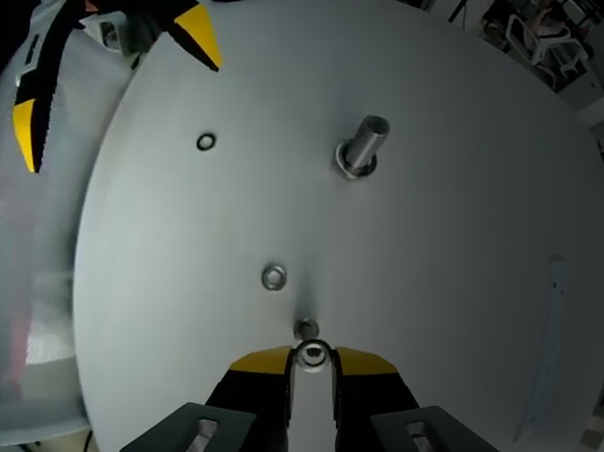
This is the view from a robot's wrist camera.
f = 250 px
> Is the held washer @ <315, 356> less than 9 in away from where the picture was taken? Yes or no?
Yes.
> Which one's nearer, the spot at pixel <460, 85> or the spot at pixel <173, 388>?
spot at pixel <173, 388>
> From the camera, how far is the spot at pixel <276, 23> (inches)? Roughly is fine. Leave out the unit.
10
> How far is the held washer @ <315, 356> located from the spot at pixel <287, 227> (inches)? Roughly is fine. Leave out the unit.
4
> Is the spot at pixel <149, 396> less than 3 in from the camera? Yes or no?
No.
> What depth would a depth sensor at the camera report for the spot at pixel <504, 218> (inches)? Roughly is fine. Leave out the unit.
9
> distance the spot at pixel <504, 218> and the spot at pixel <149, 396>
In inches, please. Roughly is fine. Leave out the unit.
16
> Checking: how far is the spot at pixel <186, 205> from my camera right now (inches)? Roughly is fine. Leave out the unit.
8
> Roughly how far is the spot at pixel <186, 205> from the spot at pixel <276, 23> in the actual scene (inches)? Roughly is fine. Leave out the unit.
10
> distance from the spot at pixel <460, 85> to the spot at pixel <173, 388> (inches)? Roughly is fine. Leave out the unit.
19
